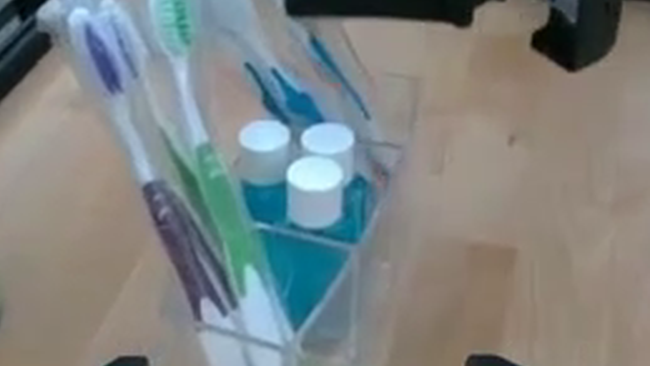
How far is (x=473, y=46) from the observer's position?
0.581 meters

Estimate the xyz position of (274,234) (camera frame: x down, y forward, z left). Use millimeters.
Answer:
(21, 323, 21)

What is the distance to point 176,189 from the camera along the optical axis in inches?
11.62

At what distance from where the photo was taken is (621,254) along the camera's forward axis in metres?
0.426

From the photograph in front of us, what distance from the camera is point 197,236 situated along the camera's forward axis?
0.298m

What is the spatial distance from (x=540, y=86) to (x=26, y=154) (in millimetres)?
329

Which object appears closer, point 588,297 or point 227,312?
point 227,312

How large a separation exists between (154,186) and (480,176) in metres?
0.237

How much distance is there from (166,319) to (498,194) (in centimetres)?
19.6

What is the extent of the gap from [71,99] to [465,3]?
295 mm

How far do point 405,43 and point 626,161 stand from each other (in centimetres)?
17.5

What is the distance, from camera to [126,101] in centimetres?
27.2

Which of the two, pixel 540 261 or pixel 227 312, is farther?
pixel 540 261

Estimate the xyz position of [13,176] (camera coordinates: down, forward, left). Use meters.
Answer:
(-0.004, 0.478, 0.190)

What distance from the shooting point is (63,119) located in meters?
0.522

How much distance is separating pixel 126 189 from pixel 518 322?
0.228m

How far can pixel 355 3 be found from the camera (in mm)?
350

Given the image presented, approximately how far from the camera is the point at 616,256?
1.392 feet

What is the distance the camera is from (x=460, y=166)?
1.578 ft

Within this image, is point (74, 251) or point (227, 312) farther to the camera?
point (74, 251)

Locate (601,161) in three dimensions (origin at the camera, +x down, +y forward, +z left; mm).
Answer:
(-11, 484, -154)
